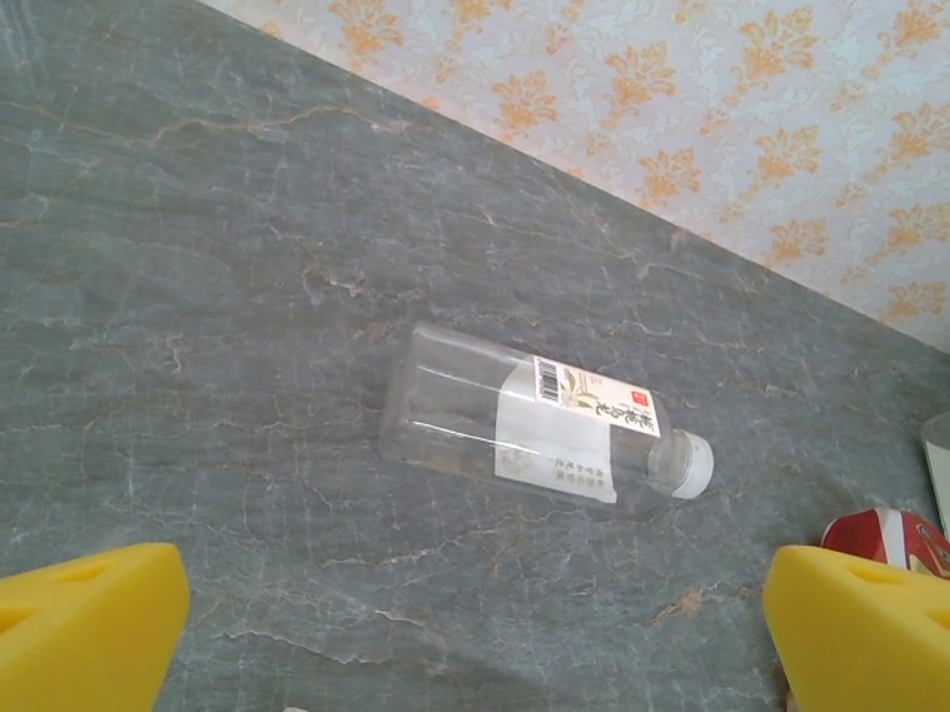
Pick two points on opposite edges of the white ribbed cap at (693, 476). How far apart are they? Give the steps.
Actual span ≈ 3.5 cm
Edge pixels: (690, 497), (700, 438)
Apparent span = √((700 - 690)² + (497 - 438)²) = 60 px
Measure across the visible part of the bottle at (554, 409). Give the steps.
Actual span ≈ 7.4 cm
Edge pixels: (536, 489), (565, 365)
Apparent span = √((565 - 536)² + (489 - 365)²) = 127 px
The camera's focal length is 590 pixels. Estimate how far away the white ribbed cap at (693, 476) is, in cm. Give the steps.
Depth = focal length × actual span / apparent span = 590 × 3.5 / 60 = 34.4 cm
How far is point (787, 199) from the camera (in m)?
0.510
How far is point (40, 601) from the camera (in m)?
0.070
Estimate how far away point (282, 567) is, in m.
0.268
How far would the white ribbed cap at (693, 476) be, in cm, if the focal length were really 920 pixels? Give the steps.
Depth = focal length × actual span / apparent span = 920 × 3.5 / 60 = 53.7 cm
